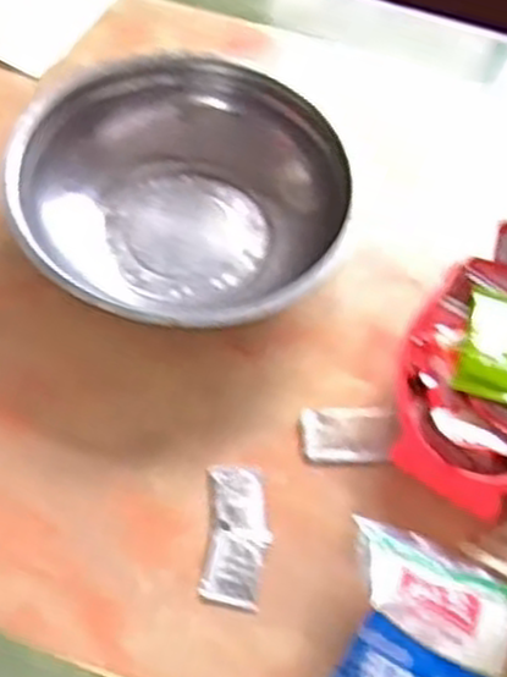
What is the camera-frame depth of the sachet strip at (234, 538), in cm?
60.3
